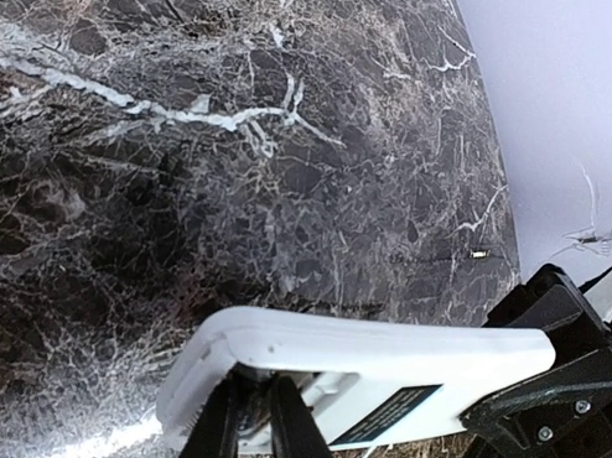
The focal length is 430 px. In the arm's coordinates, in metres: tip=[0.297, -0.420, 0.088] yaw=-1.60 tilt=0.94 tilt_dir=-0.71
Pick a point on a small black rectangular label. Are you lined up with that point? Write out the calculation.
Small black rectangular label: at (408, 397)
Going straight down, the gripper lands at: (255, 395)
Error right in the image ~ 0.034 m
Error up in the image ~ -0.005 m
Image right, in the arm's axes = (cos(yaw), sin(yaw)) = (cos(-1.60), sin(-1.60)) = (-0.029, -1.000)
Image up, in the arm's axes = (-sin(yaw), cos(yaw)) = (1.000, -0.029)
Move = error right * image right + error up * image up = 0.034 * (-0.029, -1.000) + (-0.005) * (1.000, -0.029) = (-0.006, -0.034) m
New position = tip + move = (0.297, -0.420) + (-0.006, -0.034) = (0.291, -0.454) m
Length of the move = sqrt((-0.006)**2 + (-0.034)**2) = 0.035 m
Lined up (within 0.02 m)? 0.035 >= 0.02, so no
